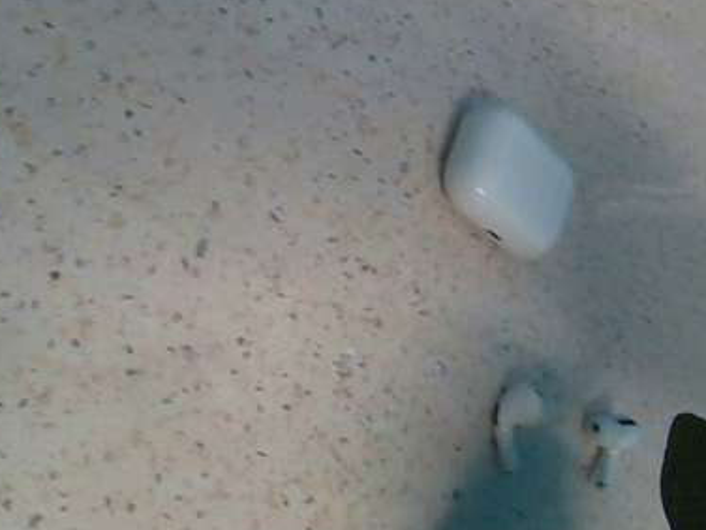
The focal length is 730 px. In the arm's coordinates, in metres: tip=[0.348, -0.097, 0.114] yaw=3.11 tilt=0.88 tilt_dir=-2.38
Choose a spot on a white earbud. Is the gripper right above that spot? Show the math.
White earbud: pixel (613, 433)
Going straight down, the gripper lands at: (30, 368)
Offset right in the picture ~ 0.240 m
Offset up in the picture ~ -0.045 m
Picture right, in the arm's axes = (cos(yaw), sin(yaw)) = (cos(3.11), sin(3.11)) = (-1.000, 0.032)
Picture up, in the arm's axes = (-sin(yaw), cos(yaw)) = (-0.032, -1.000)
Move = offset right * picture right + offset up * picture up = 0.240 * (-1.000, 0.032) + (-0.045) * (-0.032, -1.000) = (-0.239, 0.053) m
Target = tip + move = (0.348, -0.097) + (-0.239, 0.053) = (0.109, -0.044) m
Length of the move = sqrt((-0.239)**2 + 0.053**2) = 0.245 m
Lined up (within 0.02 m)? 0.245 >= 0.02, so no
